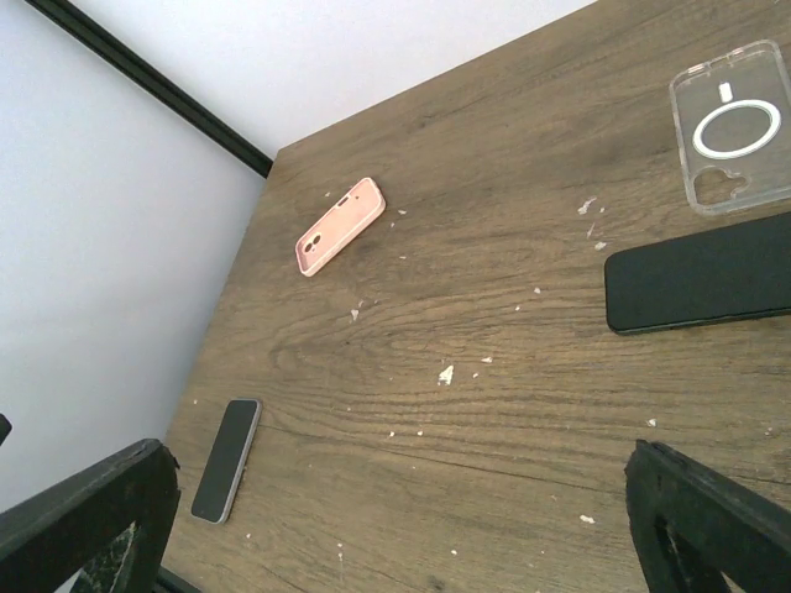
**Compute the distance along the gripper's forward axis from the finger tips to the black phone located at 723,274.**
0.234 m

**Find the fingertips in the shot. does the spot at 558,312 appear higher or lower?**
higher

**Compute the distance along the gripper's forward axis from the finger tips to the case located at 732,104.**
0.343 m

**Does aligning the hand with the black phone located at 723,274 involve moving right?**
yes

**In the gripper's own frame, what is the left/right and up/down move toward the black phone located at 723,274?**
right 0.222 m, down 0.054 m

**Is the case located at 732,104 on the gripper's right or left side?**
right

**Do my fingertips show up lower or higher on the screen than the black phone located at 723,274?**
lower

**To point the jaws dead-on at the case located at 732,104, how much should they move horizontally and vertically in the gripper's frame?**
right 0.266 m, up 0.049 m

